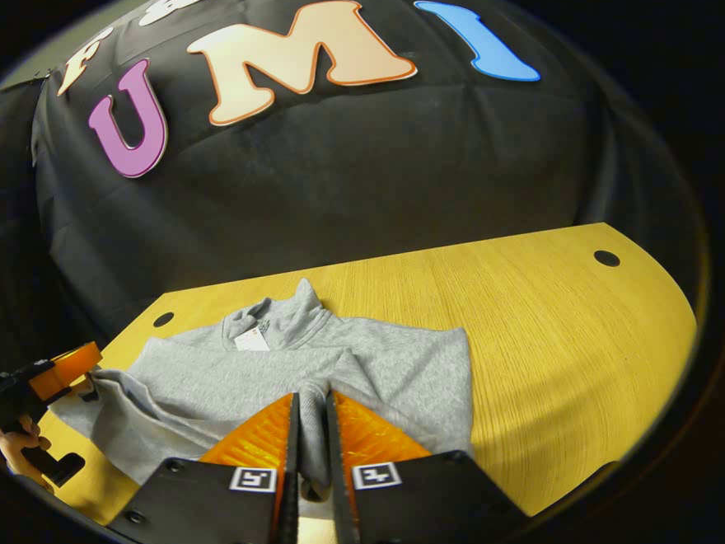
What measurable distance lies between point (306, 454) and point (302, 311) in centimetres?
24.7

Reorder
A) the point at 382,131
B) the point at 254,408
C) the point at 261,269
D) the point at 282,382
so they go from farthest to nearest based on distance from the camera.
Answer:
the point at 261,269, the point at 382,131, the point at 282,382, the point at 254,408

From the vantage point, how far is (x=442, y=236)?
18.79 inches

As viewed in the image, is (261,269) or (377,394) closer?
(377,394)

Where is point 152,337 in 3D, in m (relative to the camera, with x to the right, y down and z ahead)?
(-0.353, 0.128, 0.329)

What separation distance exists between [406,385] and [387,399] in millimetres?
24

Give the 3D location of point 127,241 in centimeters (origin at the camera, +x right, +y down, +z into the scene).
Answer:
(-59.2, -10.0, 46.9)

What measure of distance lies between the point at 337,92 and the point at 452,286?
1.293 feet

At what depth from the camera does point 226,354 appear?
0.282 m

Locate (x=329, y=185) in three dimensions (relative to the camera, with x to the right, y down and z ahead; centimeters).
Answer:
(-5.2, -16.8, 42.8)

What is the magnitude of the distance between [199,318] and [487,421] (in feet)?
1.574

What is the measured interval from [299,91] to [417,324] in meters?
0.446

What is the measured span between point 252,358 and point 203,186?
15.08 inches

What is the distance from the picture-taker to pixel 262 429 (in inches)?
3.61

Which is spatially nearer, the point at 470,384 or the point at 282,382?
the point at 470,384

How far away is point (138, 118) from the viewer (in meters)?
0.308

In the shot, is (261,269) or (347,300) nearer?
(347,300)

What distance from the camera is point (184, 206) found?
0.436 m

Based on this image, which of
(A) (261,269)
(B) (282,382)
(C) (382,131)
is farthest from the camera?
(A) (261,269)

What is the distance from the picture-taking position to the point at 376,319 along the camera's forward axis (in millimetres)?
335

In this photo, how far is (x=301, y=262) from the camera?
510 mm

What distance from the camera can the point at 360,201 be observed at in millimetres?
443

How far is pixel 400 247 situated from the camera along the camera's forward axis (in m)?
0.491
